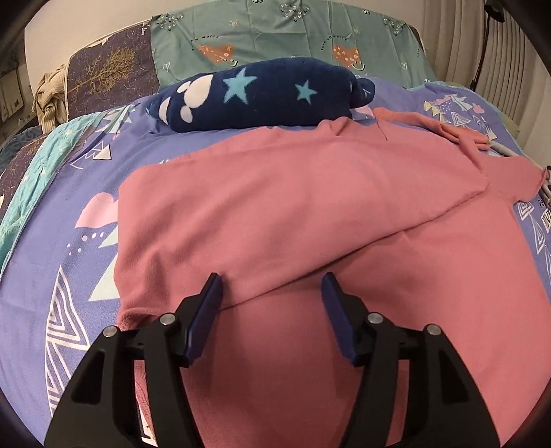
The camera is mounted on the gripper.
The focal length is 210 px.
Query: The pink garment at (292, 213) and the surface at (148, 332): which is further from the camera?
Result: pink garment at (292, 213)
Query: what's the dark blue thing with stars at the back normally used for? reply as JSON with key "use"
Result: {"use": "resting your head on"}
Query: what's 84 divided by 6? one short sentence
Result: 84 divided by 6 is 14.
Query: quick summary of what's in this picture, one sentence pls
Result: A pink garment is spread over a bed with patterned purple-blue bedding and a pillow behind it, with two black gripper fingers in the foreground.
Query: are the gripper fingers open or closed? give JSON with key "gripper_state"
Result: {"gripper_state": "open"}
